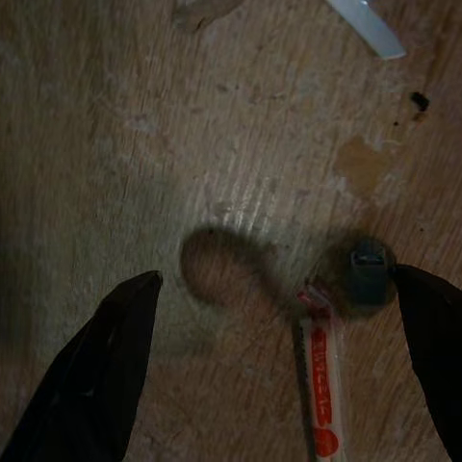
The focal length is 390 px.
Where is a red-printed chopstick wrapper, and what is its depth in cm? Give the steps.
Pixel: (319, 337)
Opposite edges: (307, 373), (338, 370)
Size in the image = √((338 − 307)² + (373 − 370)²) = 31 px
Actual size ≈ 1.0 cm
Depth = focal length × actual size ÷ size in the image = 390 × 1.0 ÷ 31 = 12.6 cm
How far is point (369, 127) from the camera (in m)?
0.11
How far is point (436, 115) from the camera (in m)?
0.10
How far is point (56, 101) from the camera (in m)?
0.12
